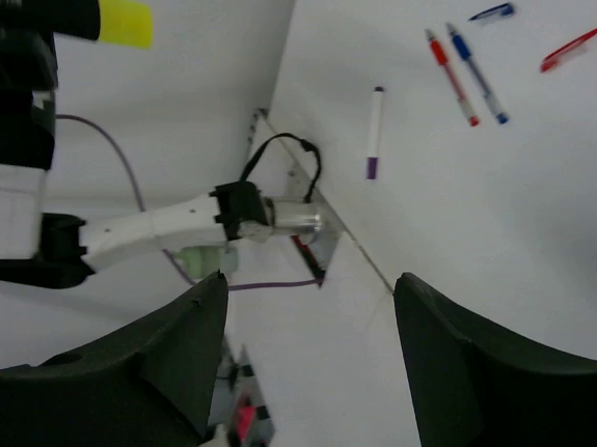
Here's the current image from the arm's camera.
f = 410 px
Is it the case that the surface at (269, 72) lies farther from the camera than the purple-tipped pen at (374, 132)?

Yes

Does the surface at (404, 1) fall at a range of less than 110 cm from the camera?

Yes

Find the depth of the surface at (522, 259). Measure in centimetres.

36

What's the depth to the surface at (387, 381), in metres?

0.53

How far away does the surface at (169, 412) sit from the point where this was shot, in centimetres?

9

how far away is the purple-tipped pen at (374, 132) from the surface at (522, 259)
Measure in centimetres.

26

